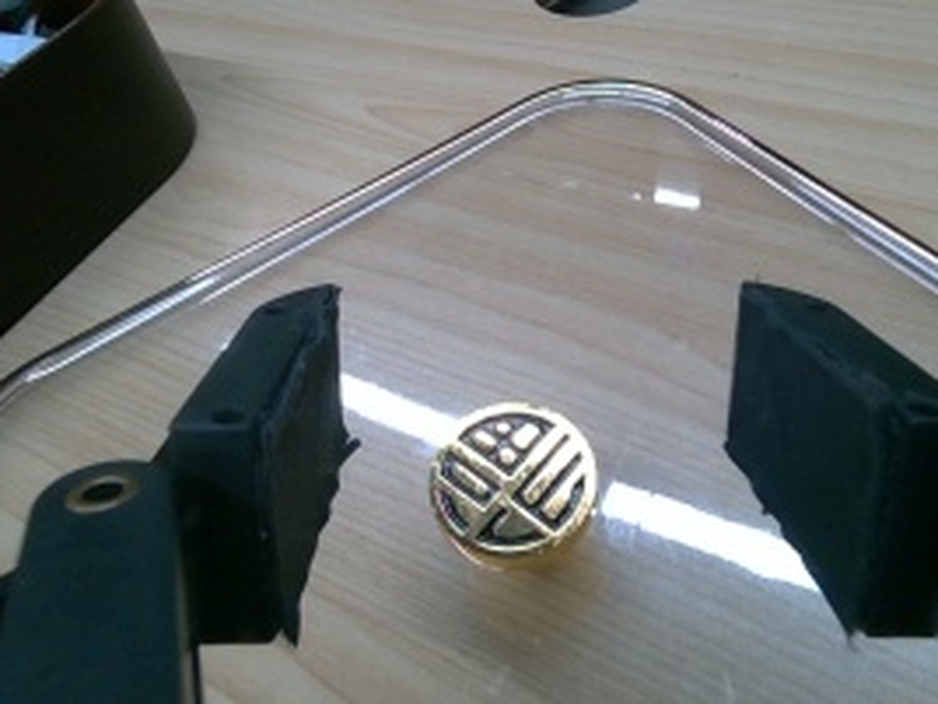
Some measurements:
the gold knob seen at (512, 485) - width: 3.2 cm
